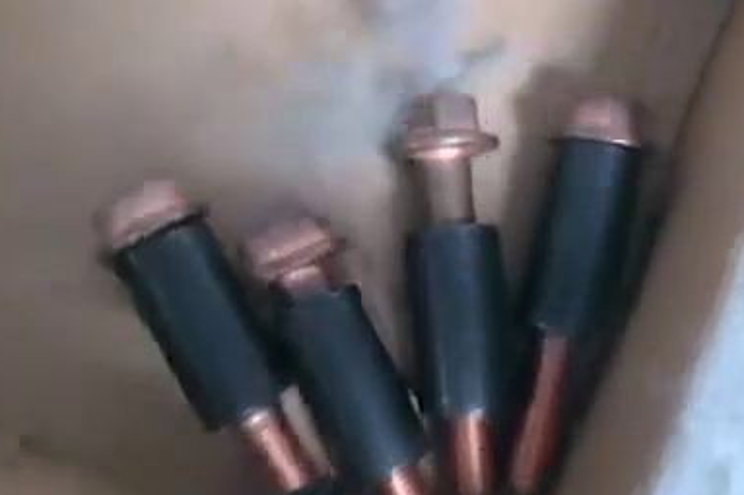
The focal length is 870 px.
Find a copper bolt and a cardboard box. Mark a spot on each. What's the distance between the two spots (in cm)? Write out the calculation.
Copper bolt: at (441, 138), depth ≈ 16.9 cm
Cardboard box: at (18, 45), depth ≈ 17.3 cm
Gap in the image plane ≈ 8.5 cm
Depth gap = 17.3 - 16.9 = 0.4 cm
Total distance = √(gap in the image plane² + depth gap²) = √(8.5² + 0.4²) = 8.5 cm
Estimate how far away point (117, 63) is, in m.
0.174
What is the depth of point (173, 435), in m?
0.175
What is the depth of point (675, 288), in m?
0.154
